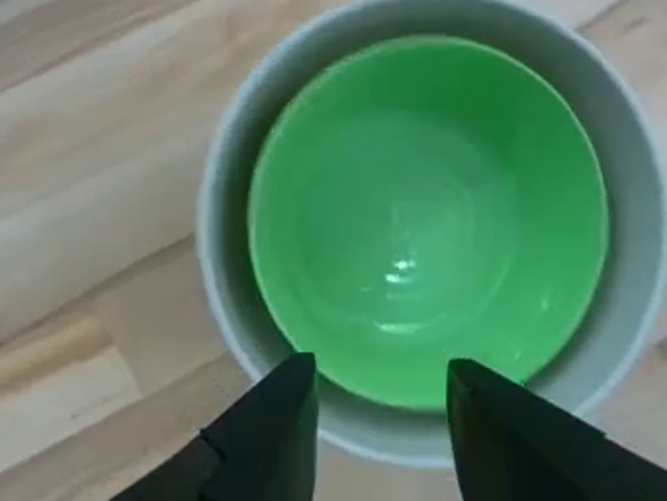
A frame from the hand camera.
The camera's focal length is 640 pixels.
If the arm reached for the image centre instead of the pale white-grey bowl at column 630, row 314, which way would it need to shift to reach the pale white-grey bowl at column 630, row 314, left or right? right
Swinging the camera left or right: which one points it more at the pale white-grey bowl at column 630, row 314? right
